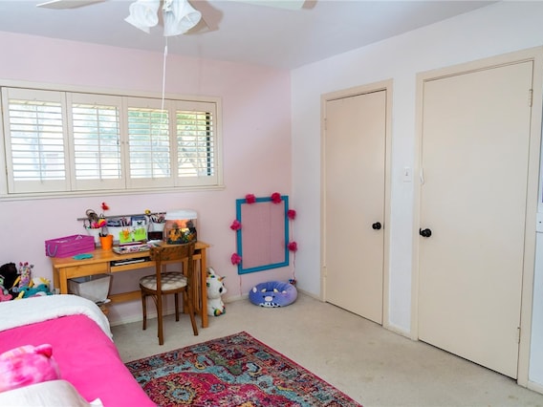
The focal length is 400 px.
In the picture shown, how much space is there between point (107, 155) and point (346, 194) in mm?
2202

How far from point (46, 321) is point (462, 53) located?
3132mm

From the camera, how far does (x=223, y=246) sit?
4120 mm

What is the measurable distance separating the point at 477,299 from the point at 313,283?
184 centimetres

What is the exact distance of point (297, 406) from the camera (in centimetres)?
236

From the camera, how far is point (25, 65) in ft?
10.1

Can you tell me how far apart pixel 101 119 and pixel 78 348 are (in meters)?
2.15

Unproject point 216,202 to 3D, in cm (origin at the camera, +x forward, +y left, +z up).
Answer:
(404, 56, 1)

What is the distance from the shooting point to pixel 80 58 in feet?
10.8

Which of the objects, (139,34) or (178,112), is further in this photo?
(178,112)

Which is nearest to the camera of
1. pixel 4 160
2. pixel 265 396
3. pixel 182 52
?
pixel 265 396

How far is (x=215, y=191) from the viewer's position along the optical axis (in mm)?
4026

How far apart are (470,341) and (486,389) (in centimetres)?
38

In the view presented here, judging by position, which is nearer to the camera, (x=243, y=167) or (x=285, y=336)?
(x=285, y=336)

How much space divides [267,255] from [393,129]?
1.95 m

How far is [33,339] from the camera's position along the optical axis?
194 cm

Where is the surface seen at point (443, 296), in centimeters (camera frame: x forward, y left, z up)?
(299, -130, -70)

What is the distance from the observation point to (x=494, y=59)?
258 centimetres

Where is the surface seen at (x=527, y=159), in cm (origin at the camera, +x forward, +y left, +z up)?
(245, -159, 28)

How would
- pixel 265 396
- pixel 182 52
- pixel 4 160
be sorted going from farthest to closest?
pixel 182 52
pixel 4 160
pixel 265 396

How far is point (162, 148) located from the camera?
3.69m

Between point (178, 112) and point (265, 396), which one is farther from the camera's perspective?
point (178, 112)

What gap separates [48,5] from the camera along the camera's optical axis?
229cm
